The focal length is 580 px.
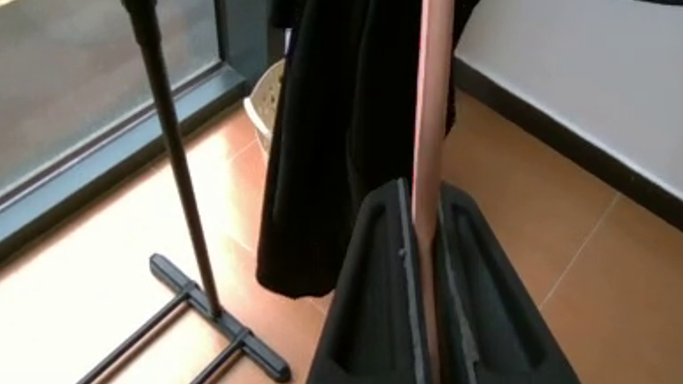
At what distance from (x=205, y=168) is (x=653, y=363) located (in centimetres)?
117.5

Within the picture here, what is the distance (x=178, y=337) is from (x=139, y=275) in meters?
0.179

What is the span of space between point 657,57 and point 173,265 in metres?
1.182

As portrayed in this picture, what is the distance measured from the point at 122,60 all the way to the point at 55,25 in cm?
20.1

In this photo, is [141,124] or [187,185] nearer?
[187,185]

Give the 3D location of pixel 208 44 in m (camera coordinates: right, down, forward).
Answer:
(-0.355, -0.395, 1.598)

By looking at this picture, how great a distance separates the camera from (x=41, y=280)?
1288 mm

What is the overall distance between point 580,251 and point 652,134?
0.339 m

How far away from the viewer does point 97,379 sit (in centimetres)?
116.5

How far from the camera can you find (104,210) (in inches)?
55.30

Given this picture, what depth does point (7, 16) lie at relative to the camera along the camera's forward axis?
112.7cm

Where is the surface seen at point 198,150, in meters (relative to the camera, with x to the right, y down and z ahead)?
(-0.369, -0.106, 1.527)

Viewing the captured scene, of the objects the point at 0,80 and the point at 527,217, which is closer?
the point at 0,80

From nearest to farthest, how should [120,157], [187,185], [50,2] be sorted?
1. [187,185]
2. [50,2]
3. [120,157]

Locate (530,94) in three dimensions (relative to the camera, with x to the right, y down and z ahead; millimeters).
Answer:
(527, -271, 1584)

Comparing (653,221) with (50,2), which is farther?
(653,221)

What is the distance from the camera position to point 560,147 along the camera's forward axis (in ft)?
5.232

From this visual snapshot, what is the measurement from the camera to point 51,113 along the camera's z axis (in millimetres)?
1335

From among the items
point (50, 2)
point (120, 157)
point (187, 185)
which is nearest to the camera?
point (187, 185)

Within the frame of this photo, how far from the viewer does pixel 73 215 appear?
1.393m

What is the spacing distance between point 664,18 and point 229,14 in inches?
39.92

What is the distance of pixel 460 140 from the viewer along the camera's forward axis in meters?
1.611

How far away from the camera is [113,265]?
1.317 metres
